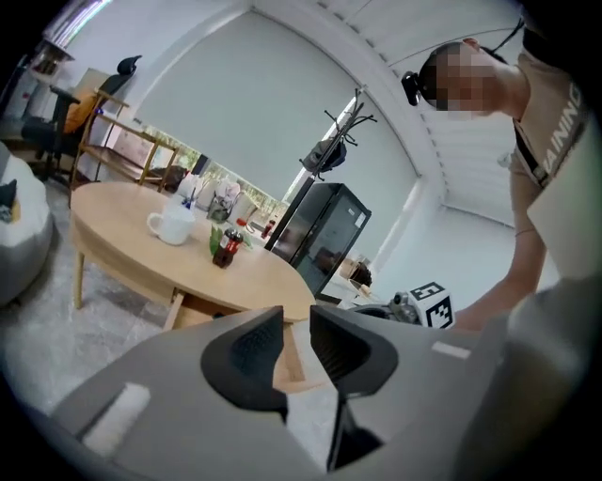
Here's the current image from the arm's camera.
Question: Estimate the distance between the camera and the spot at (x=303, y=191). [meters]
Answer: 0.879 meters

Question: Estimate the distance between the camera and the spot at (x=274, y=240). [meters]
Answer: 0.927 meters

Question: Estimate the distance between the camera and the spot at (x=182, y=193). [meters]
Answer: 0.884 meters

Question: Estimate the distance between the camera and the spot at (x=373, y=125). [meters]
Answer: 1.418 meters

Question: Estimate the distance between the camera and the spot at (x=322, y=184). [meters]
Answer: 1.065 meters

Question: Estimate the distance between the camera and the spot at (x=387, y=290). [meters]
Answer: 2.143 meters

